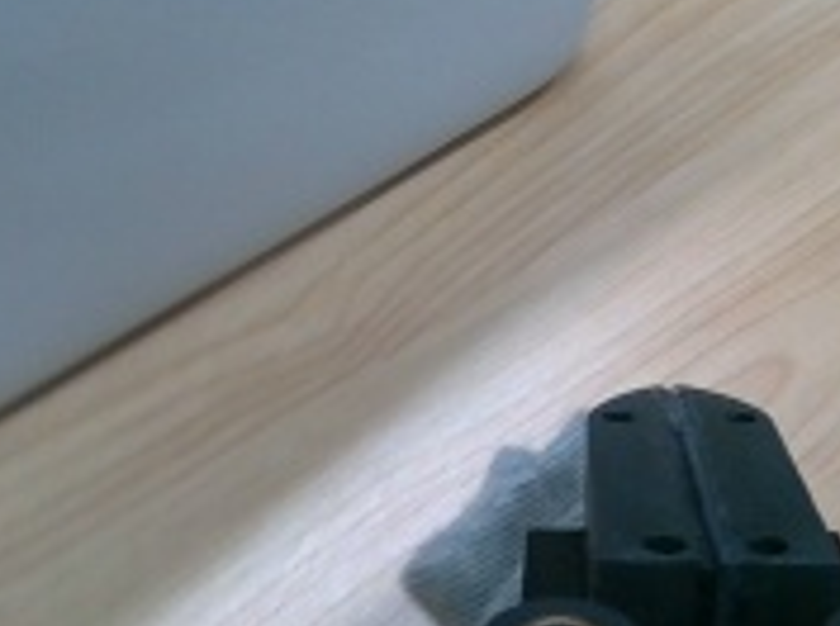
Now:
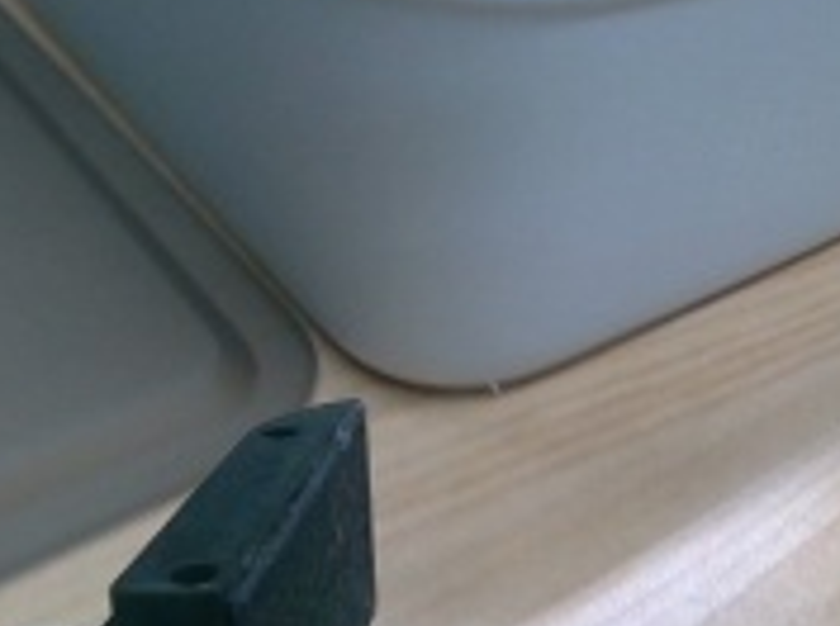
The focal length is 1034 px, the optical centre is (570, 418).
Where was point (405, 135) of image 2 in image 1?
out of view
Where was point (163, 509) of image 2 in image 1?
out of view
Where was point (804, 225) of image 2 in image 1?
out of view
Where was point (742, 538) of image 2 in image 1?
out of view
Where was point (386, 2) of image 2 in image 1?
out of view
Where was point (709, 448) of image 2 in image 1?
out of view
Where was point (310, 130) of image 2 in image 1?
out of view
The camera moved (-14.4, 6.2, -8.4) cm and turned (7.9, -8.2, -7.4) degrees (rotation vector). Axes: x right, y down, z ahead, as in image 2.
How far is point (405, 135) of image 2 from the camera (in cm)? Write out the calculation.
Match in image 1: out of view, so can't triangulate
Estimated depth ~ 14.5 cm
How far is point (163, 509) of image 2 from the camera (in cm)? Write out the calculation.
Match in image 1: out of view, so can't triangulate
Estimated depth ~ 16.3 cm
